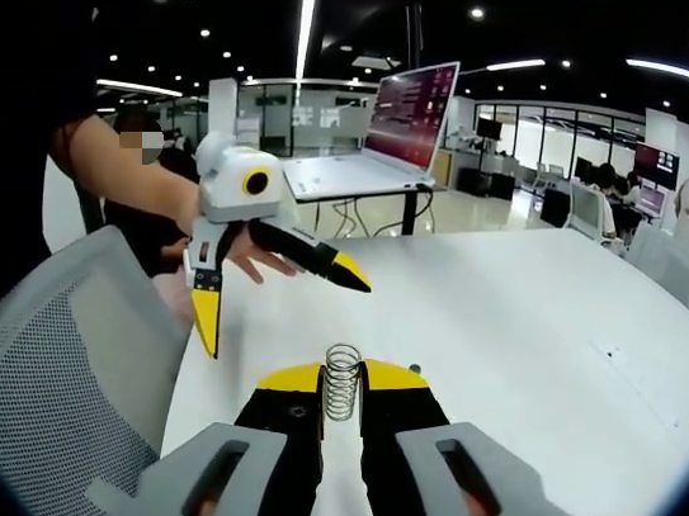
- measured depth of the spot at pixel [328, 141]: 5224 mm.
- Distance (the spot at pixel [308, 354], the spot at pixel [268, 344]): 52 mm.
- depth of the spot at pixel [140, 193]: 241 mm.
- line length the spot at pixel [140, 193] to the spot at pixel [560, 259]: 873 mm.
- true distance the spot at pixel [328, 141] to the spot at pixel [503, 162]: 3590 mm.
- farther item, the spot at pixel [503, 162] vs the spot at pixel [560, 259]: The spot at pixel [503, 162].
